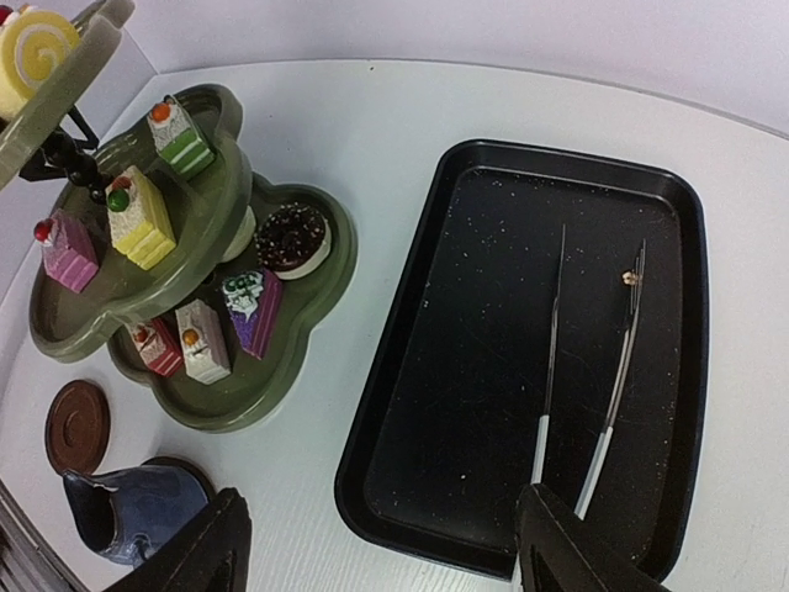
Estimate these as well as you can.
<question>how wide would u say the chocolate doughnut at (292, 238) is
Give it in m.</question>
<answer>0.066 metres</answer>
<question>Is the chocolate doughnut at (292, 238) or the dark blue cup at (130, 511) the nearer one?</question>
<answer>The dark blue cup</answer>
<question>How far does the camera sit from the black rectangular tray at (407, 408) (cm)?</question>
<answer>30.2 centimetres</answer>
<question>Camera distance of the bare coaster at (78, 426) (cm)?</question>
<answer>35.4 centimetres</answer>
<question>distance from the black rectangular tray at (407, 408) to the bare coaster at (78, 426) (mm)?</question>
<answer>350 millimetres</answer>
